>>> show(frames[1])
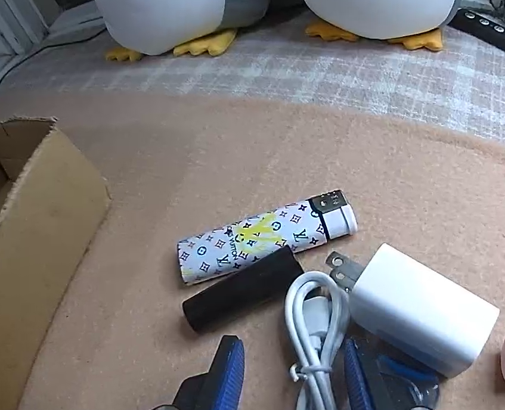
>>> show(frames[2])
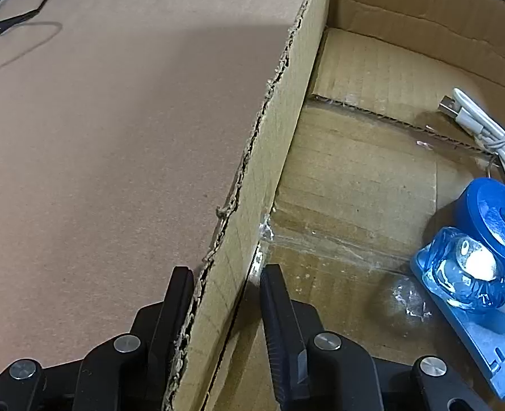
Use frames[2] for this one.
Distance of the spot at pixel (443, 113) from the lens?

18 centimetres

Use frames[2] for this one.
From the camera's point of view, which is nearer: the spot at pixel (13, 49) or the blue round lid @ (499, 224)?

the blue round lid @ (499, 224)

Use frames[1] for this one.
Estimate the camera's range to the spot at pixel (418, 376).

11 centimetres

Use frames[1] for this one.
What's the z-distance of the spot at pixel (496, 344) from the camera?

11 centimetres

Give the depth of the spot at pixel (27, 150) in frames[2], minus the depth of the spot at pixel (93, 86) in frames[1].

-17 centimetres

